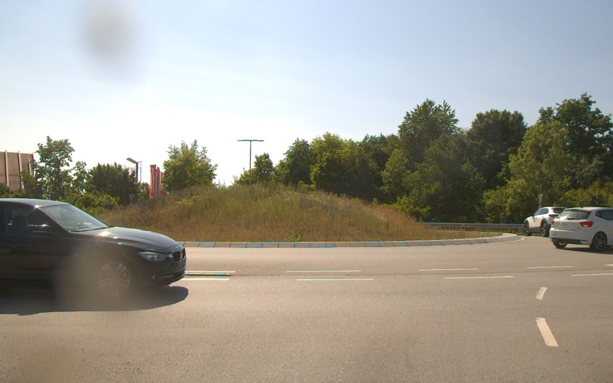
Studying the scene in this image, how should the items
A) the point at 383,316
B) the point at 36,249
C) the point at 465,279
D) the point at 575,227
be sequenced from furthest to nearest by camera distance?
the point at 575,227
the point at 465,279
the point at 36,249
the point at 383,316

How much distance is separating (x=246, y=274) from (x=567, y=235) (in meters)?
12.1

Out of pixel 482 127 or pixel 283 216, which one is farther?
pixel 482 127

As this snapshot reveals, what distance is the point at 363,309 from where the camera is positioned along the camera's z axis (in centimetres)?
775

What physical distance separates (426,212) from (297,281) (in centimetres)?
4480

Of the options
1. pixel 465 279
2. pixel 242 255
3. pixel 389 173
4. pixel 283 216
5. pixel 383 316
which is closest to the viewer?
pixel 383 316

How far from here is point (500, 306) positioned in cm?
806

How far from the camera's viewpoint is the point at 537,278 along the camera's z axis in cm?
1101

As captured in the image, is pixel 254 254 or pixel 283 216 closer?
pixel 254 254

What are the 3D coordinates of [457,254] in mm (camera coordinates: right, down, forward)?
(4317, 1707, 16092)

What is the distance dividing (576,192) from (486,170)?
58.6 feet

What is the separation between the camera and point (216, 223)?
84.0 feet

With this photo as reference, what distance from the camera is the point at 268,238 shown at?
881 inches

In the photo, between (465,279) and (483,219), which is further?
(483,219)

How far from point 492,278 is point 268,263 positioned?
201 inches

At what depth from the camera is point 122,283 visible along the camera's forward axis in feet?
27.1

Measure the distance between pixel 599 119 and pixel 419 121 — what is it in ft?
69.1

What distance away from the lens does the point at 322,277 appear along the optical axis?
10859 millimetres

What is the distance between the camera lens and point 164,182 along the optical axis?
7649 centimetres

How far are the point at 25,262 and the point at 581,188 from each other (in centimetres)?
4837

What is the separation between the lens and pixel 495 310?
775 cm

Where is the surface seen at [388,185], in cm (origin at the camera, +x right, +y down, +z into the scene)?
(996, -73, 6852)

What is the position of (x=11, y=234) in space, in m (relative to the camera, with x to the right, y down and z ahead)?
(-4.85, 0.68, 9.37)
